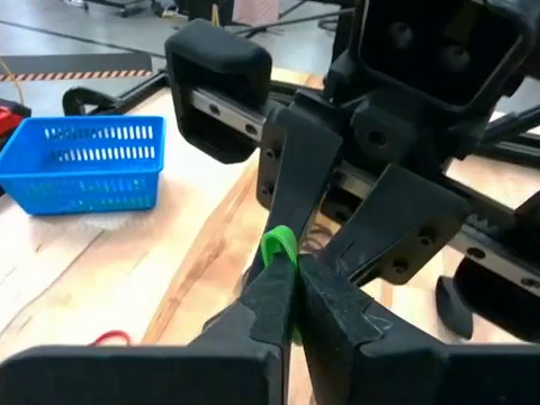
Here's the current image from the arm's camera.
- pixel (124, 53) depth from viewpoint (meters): 3.033
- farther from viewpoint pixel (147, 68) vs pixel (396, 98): pixel (147, 68)
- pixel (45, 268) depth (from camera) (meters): 0.307
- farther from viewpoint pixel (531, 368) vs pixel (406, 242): pixel (406, 242)
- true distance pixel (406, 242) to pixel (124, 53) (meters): 3.415
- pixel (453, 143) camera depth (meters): 0.131
